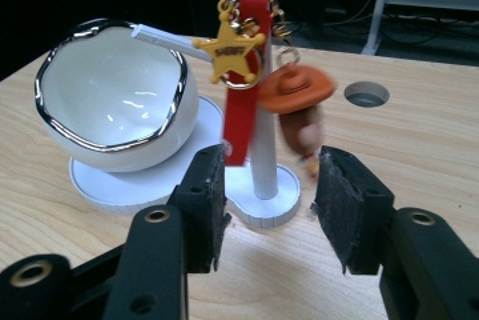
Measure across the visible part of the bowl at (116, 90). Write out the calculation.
Actual size: about 13.2 cm
Edges: (48, 57), (184, 141)
Size in the image = sqrt((184 - 48)^2 + (141 - 57)^2) = 160 px
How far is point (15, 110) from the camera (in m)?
0.407
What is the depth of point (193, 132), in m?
0.307
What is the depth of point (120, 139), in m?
0.289
